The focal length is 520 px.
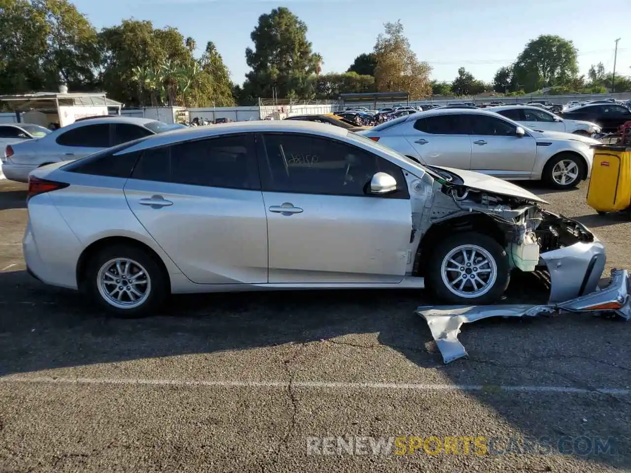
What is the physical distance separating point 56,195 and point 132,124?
642 centimetres

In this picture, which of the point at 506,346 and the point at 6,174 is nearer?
the point at 506,346

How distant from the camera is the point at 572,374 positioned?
11.9ft

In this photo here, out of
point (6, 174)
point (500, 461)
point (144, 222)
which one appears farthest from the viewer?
point (6, 174)

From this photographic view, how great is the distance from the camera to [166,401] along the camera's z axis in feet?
11.1

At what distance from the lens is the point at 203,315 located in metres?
4.81

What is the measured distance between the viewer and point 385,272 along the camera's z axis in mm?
4574

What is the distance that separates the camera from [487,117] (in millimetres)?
10469

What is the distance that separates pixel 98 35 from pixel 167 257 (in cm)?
6105

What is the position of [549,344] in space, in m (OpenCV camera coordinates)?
(1.82, 0.84, 4.05)

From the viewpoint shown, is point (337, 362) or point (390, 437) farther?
point (337, 362)

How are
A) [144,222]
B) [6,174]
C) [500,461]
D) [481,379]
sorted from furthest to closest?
[6,174] → [144,222] → [481,379] → [500,461]

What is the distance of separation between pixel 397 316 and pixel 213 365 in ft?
5.55

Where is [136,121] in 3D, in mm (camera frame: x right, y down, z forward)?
(-3649, -2340, 10656)

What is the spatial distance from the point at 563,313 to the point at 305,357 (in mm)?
2313

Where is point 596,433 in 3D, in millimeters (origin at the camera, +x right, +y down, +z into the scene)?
(1599, 1122, 2973)

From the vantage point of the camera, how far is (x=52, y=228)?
4492mm

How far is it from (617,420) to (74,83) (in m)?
62.9

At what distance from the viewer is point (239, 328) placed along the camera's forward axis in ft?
14.7

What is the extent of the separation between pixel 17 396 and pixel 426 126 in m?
8.88

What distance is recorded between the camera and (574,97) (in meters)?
61.2

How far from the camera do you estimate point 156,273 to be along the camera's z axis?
4559 millimetres
